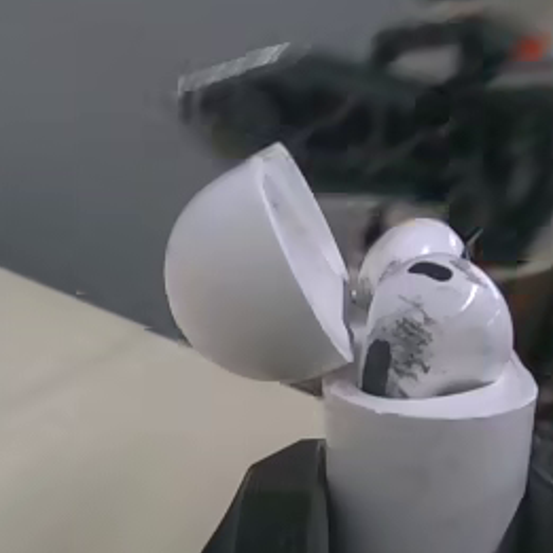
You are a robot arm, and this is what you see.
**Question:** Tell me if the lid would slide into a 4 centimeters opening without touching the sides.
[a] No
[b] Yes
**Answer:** [b] Yes

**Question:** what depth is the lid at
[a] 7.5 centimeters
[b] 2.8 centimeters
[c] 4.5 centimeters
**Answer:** [a] 7.5 centimeters

